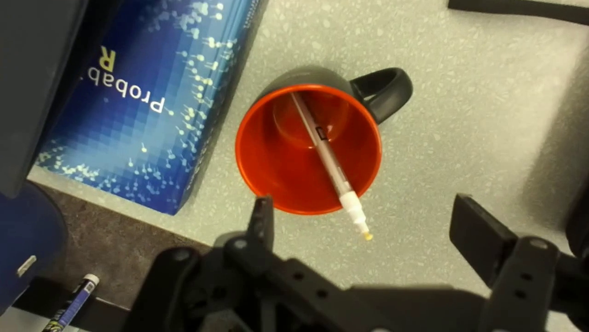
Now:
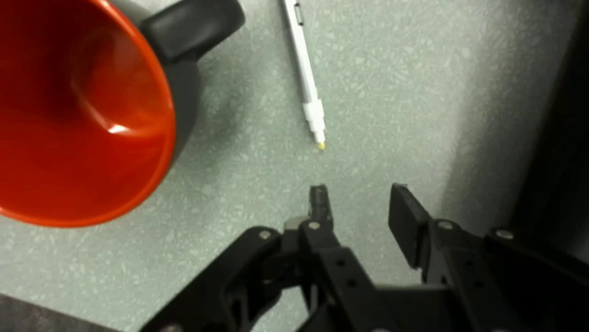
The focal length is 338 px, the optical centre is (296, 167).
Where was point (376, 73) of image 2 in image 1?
[482, 98]
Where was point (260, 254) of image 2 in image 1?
on the gripper
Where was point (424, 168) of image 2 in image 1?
[512, 163]
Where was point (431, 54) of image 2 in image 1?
[528, 83]
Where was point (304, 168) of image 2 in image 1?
[420, 164]
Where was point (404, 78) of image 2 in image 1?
[504, 100]
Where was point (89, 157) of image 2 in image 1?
[289, 164]
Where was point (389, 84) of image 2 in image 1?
[491, 105]
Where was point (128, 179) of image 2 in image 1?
[323, 181]
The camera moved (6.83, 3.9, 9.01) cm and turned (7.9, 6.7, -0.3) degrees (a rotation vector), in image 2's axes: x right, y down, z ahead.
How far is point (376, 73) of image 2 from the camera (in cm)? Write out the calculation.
Match in image 1: (482, 98)
Lens distortion: small
Without the rotation = (482, 98) rotated by (-7.9, -6.7, 0.3) degrees = (431, 149)
Parallax in y = 149 - 73 = 76 px
Pixels from centre = 149 - 167 = -18 px
Depth = (focal length · move down - pixels from centre · move ahead) / parallax = (338 · 3.9 - (-18) · 9.01) / 76 = (1318.2 - (-162.18)) / 76 = 1480.38 / 76 = 19.5 cm
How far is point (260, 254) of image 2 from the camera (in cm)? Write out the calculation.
Match in image 1: it moves with the camera, so can't triangulate
Depth ≈ 10.9 cm
